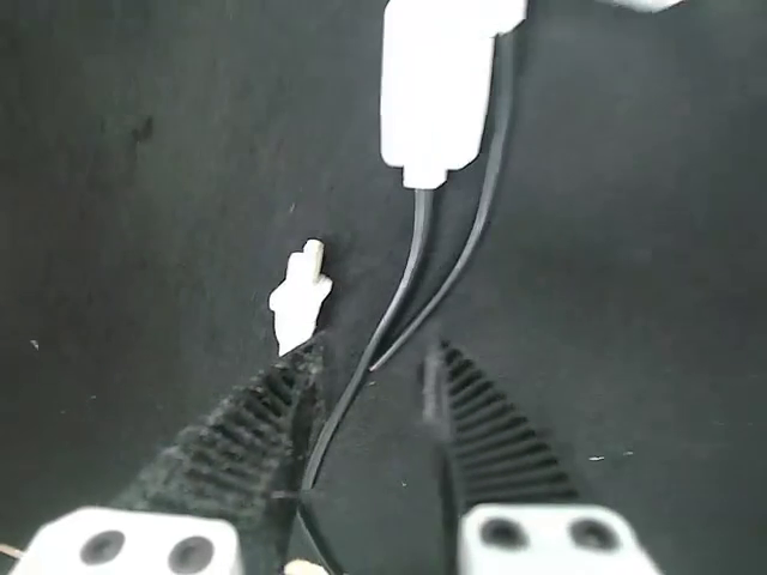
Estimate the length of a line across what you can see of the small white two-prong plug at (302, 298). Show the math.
Real span ≈ 1.8 cm
Edges: (275, 287), (321, 306)
Apparent span = √((321 - 275)² + (306 - 287)²) = 50 px
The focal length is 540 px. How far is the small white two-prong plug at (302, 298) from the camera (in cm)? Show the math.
Depth = focal length · real span / apparent span = 540 · 1.8 / 50 = 19.4 cm
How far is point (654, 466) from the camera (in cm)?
21.8
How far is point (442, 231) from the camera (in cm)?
19.1
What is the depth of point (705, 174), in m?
0.18
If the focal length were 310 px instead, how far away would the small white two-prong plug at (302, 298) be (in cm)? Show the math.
Depth = focal length · real span / apparent span = 310 · 1.8 / 50 = 11.2 cm
